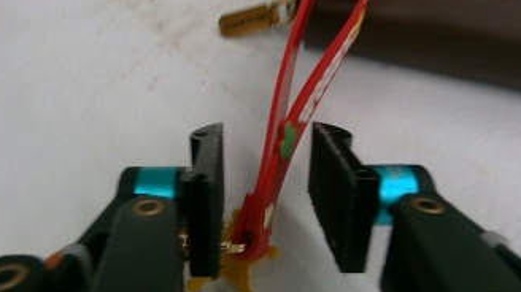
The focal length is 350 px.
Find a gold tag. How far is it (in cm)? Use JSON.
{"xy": [248, 21], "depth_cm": 14.2}
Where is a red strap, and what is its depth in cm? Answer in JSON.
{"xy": [285, 127], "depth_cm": 9.7}
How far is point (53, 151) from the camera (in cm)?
13.8
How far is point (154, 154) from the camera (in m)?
0.132
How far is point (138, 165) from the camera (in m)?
0.131
